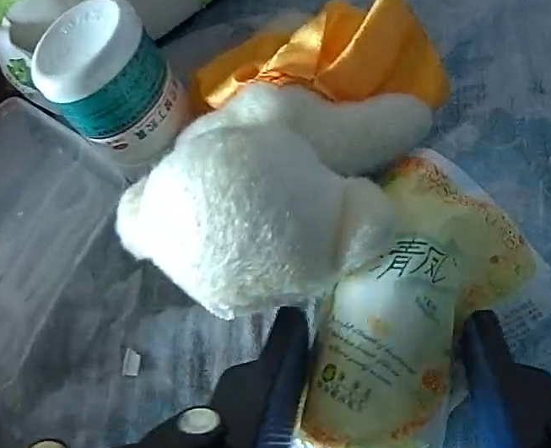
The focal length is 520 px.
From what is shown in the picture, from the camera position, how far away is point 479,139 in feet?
0.474

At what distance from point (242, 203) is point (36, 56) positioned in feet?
0.265

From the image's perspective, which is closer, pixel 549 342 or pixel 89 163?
pixel 549 342

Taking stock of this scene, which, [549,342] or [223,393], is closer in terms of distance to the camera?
[223,393]

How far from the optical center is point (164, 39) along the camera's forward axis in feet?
0.634

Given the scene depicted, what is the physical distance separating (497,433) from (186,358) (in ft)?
0.298

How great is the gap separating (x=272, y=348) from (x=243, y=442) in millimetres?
26

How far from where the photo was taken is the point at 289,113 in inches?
4.61

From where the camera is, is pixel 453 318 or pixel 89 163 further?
pixel 89 163

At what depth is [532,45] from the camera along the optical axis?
0.152 metres

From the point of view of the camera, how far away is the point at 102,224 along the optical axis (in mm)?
165

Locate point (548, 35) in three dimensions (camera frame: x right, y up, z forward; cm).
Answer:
(9.2, 6.5, 15.2)

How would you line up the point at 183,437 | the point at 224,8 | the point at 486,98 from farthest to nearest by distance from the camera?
the point at 224,8
the point at 486,98
the point at 183,437

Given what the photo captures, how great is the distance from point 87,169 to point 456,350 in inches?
4.85

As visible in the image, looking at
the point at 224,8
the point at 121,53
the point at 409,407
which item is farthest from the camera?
the point at 224,8

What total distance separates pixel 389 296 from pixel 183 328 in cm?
6.9

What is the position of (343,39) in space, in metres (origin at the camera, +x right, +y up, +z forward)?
(0.017, 0.049, 0.131)

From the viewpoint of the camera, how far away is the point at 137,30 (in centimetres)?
12.9

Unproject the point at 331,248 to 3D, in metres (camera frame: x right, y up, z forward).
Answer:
(0.011, -0.005, 0.104)

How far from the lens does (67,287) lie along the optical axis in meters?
0.162

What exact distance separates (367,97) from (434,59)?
2.7 centimetres

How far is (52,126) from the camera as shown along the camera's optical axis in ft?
0.518

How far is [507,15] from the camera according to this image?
159mm
